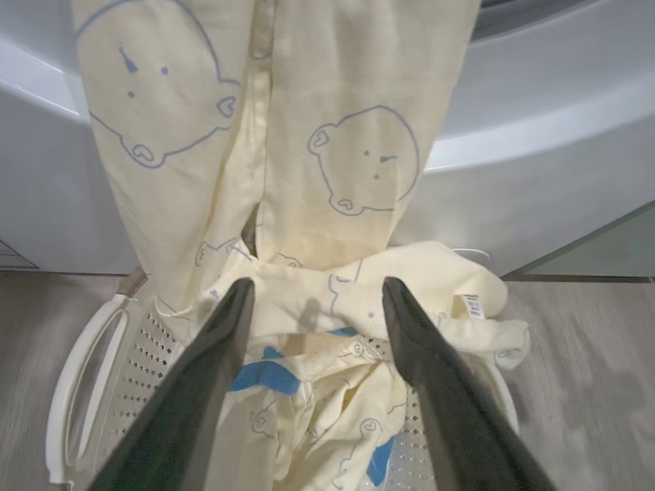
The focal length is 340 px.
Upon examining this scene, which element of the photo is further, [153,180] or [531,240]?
[531,240]

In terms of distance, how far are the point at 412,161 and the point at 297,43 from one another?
3.41 inches

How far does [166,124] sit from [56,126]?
0.219 ft

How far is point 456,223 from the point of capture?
0.269m

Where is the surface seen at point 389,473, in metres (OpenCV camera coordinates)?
(0.060, 0.224, 0.329)

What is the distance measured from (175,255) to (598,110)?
0.817 feet

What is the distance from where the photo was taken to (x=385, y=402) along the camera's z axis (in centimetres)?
30.3

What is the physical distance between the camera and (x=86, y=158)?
17.8 cm

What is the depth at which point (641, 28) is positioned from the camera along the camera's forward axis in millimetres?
137

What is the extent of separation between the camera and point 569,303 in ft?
1.706

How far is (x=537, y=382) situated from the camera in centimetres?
44.3

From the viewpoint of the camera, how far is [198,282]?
222 millimetres

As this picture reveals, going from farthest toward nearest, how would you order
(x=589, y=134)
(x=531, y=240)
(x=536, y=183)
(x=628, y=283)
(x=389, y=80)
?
(x=628, y=283) > (x=531, y=240) > (x=536, y=183) > (x=589, y=134) > (x=389, y=80)

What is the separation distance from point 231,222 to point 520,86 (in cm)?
17.2

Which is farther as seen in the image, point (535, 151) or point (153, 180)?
point (535, 151)

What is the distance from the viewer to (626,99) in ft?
0.548

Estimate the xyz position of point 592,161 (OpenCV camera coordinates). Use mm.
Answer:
(159, -50, 198)

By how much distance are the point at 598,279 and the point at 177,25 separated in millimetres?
688

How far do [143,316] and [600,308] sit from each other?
2.123ft

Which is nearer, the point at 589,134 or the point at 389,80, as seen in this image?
the point at 389,80

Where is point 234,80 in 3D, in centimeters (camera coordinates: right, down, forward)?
(-3.8, -6.7, 13.2)

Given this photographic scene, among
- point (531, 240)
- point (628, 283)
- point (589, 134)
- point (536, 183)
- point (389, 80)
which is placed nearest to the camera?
point (389, 80)

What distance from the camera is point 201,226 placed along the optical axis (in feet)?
0.626
